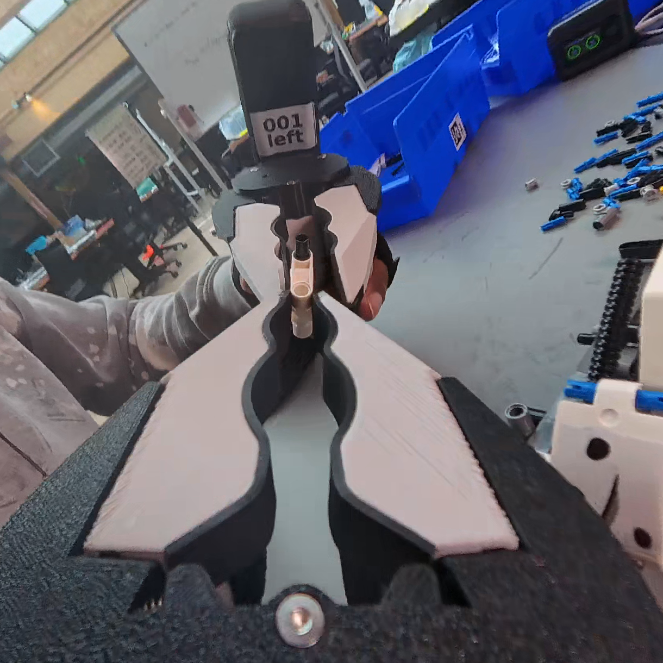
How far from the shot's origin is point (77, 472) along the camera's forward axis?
72mm

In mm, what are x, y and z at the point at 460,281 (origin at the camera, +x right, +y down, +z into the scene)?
(99, -39, 350)

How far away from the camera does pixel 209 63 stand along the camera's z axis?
220.8 centimetres

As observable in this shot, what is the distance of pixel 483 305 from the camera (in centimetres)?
31.1

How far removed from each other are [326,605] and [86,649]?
1.09 inches

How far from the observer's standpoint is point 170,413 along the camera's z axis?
0.084 metres

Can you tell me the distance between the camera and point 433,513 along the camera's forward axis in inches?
2.70

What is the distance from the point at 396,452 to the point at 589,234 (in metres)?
0.290

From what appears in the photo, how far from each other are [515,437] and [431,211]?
41.6cm

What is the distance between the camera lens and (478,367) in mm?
270

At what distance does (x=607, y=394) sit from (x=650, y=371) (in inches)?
0.99

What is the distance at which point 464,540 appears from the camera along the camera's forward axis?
0.065 m

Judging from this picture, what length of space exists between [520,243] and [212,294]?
0.801ft

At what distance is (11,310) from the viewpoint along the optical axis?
0.350m

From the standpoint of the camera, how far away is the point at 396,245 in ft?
1.520

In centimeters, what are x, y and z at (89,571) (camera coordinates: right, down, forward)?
(-3.3, 3.3, 5.8)

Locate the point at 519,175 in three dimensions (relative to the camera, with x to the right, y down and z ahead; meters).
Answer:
(0.175, -0.147, 0.425)
